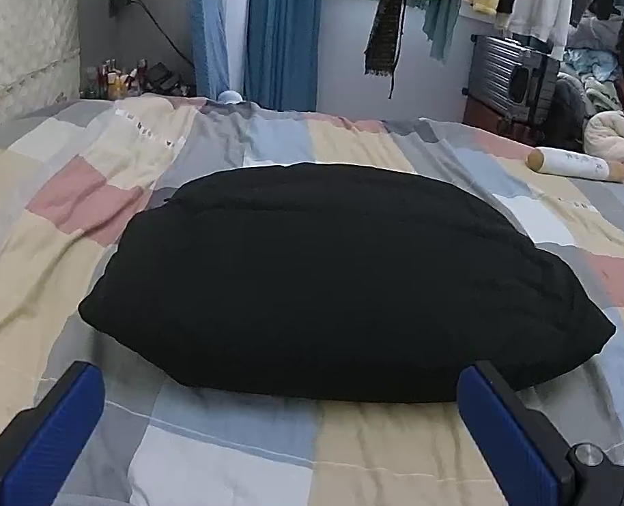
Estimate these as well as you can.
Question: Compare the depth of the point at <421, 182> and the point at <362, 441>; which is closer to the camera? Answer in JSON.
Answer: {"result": "point at <362, 441>"}

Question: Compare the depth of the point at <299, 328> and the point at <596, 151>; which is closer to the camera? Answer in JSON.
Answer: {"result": "point at <299, 328>"}

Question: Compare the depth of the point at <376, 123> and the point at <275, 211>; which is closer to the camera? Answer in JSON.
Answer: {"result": "point at <275, 211>"}

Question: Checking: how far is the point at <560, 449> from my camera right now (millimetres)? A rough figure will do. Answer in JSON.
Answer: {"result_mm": 69}

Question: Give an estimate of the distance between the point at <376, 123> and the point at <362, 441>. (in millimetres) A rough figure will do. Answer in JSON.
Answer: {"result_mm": 888}

